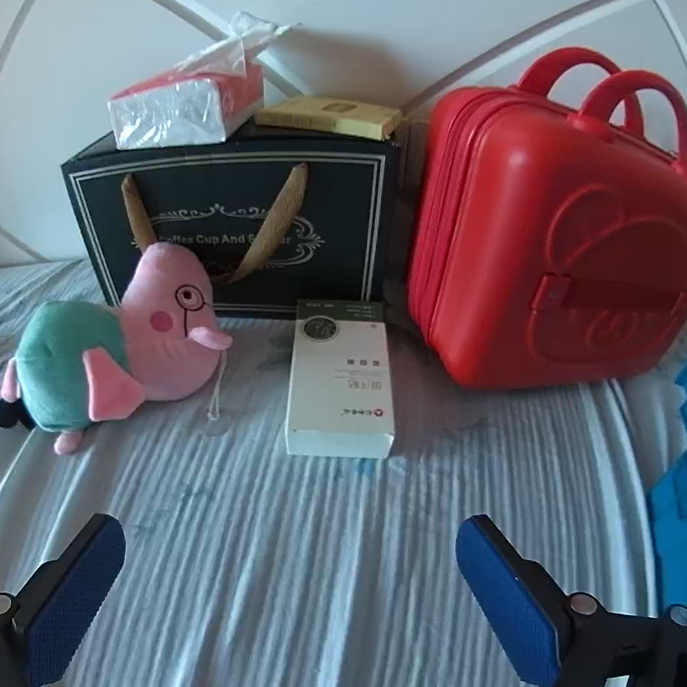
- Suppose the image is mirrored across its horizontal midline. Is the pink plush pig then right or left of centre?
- Left.
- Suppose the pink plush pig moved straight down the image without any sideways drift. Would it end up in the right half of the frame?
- No.
